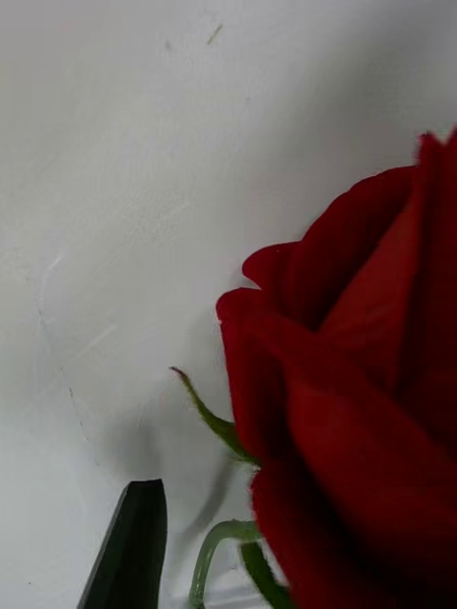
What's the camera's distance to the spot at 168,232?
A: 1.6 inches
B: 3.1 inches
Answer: B
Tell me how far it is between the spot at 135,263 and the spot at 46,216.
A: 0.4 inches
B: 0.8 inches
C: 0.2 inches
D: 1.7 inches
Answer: B
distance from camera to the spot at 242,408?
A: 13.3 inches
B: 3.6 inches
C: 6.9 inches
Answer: B
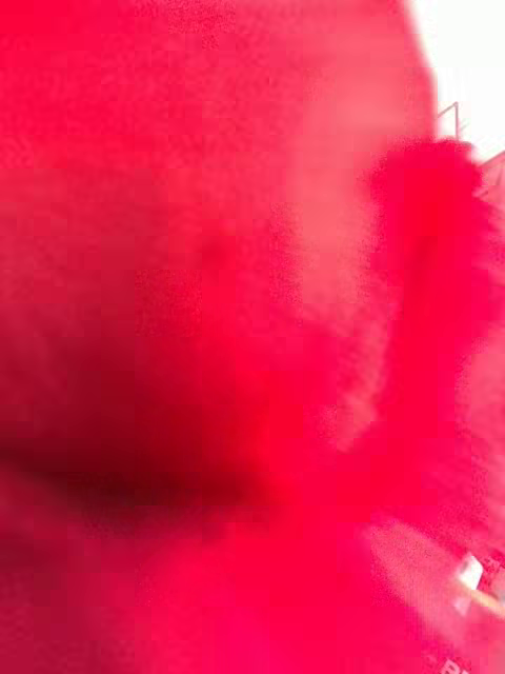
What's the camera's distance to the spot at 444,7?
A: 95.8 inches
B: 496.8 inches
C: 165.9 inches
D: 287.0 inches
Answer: A
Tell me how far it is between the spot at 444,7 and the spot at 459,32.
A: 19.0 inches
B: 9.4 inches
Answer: B
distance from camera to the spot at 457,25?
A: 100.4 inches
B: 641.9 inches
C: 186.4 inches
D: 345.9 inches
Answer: A
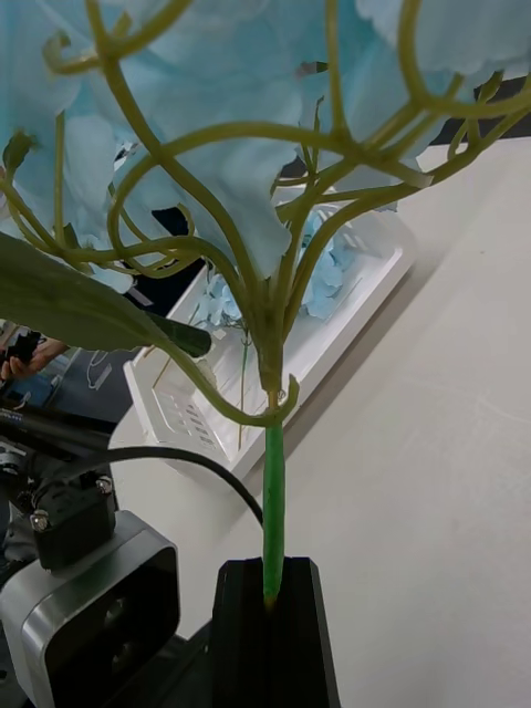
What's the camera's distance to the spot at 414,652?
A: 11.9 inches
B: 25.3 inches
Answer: A
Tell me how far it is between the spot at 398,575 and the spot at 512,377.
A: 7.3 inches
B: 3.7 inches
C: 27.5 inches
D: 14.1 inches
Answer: A
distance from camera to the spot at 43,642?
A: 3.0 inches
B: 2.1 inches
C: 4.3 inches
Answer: C
